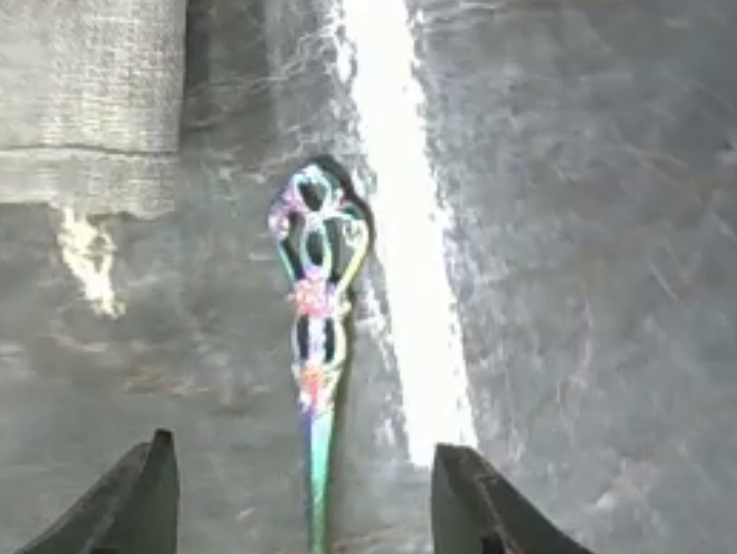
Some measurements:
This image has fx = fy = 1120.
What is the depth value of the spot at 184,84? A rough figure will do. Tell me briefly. It's 198mm away.
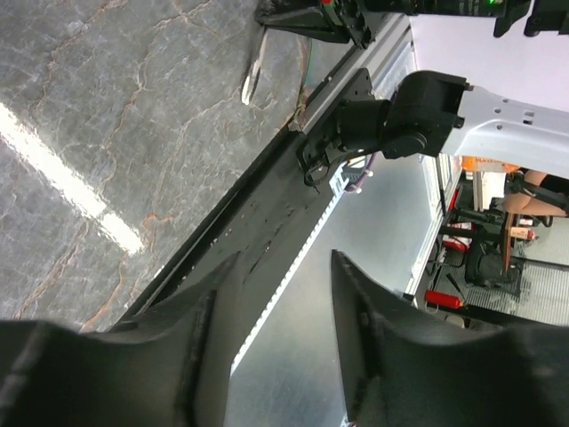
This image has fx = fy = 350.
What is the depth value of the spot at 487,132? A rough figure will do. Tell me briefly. It's 342mm away.
